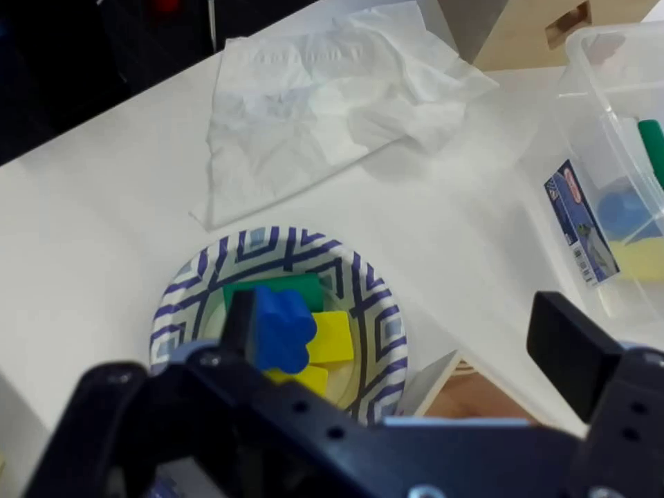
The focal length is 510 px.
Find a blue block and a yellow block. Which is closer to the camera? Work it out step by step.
Blue block: at (285, 329), depth ≈ 27.3 cm
Yellow block: at (328, 348), depth ≈ 30.4 cm
Compare the depths: 27.3 < 30.4
Closer: blue block
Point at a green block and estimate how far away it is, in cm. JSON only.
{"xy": [663, 163], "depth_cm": 41.2}
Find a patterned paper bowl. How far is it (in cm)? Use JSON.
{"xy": [270, 251], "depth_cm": 32.5}
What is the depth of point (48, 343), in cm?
32.2
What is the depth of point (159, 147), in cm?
38.7
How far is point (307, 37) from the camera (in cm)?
42.6
